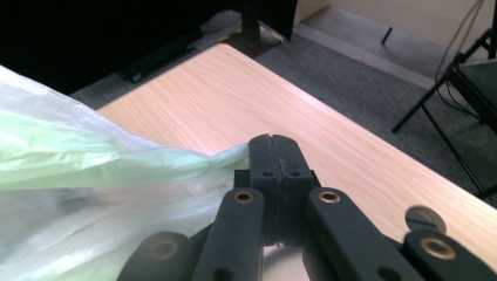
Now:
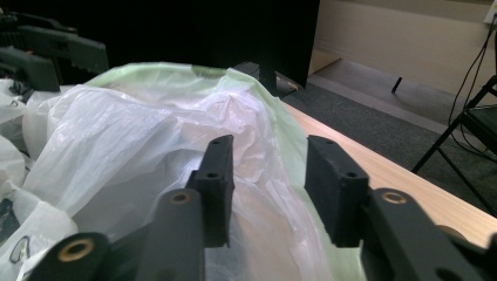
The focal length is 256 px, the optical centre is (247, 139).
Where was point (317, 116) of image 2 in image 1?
[302, 71]
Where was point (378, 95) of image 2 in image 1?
[366, 47]
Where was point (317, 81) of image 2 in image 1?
[303, 31]
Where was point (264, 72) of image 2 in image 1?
[246, 21]
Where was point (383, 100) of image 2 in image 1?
[372, 52]
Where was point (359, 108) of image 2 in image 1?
[346, 61]
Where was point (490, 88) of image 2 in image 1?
[483, 41]
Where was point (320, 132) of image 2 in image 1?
[300, 101]
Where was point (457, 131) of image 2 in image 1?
[443, 86]
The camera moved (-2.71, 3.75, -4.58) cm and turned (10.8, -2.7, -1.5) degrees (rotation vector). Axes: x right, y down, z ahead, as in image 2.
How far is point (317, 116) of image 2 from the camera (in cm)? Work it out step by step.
Match in image 1: (302, 71)
Lens distortion: small
With the camera's turn undone = (302, 71) rotated by (-10.8, 2.7, 1.5) degrees = (314, 122)
Shift in y = 122 − 116 = 6 px, too small to triangulate
Depth by eye ≈ 164.8 cm
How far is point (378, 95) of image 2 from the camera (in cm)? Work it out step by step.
Match in image 1: (366, 47)
Lens distortion: small
With the camera's turn undone = (366, 47) rotated by (-10.8, 2.7, 1.5) degrees = (377, 100)
Shift in y = 100 − 95 = 5 px, too small to triangulate
Depth by eye ≈ 176.2 cm
